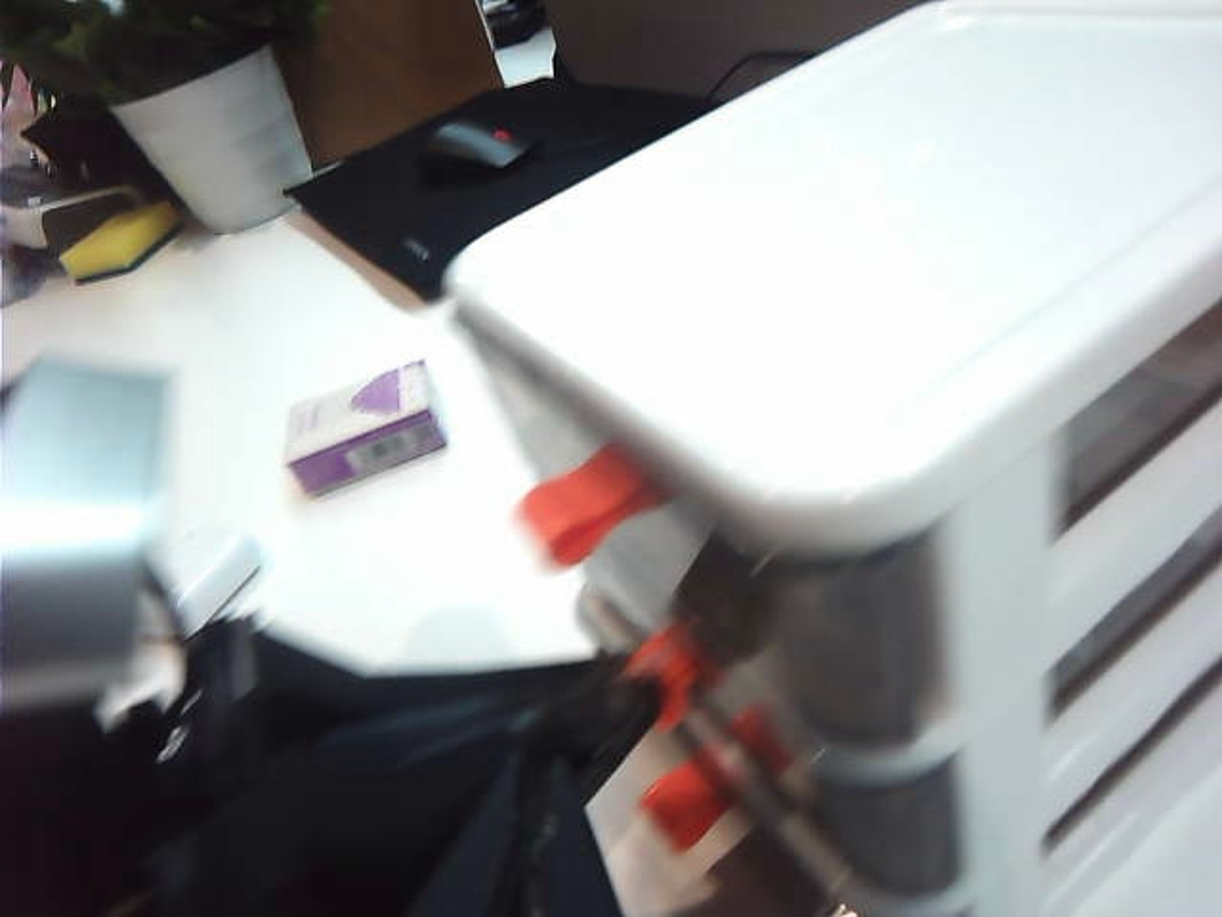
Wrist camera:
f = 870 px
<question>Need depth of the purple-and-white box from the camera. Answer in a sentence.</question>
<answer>The purple-and-white box sits about 42.1 centimetres away.</answer>
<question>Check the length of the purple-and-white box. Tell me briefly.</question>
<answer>Maybe 7.5 centimetres.</answer>
